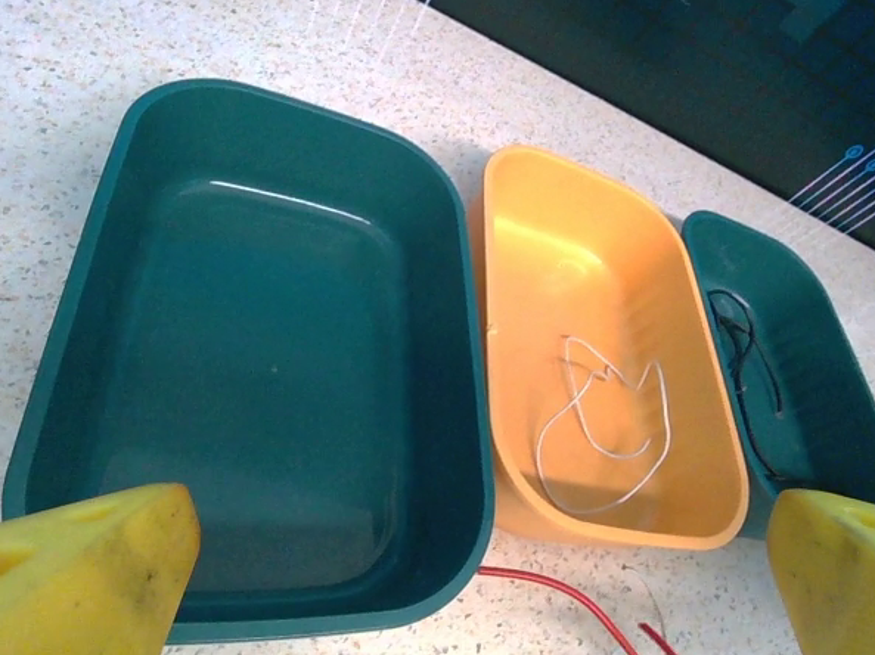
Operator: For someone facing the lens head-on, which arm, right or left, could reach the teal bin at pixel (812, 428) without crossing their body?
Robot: Left.
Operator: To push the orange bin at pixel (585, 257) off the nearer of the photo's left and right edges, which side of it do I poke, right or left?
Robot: Left.
